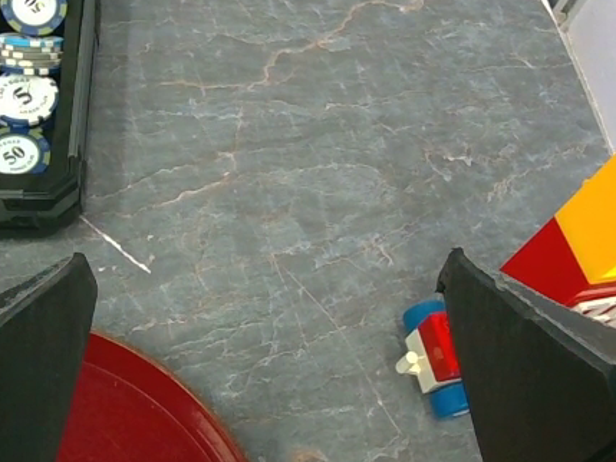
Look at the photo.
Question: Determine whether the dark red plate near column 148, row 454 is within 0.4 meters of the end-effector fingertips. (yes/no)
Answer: yes

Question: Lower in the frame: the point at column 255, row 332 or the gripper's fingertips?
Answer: the point at column 255, row 332

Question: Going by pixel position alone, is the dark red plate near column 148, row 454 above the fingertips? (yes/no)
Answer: no

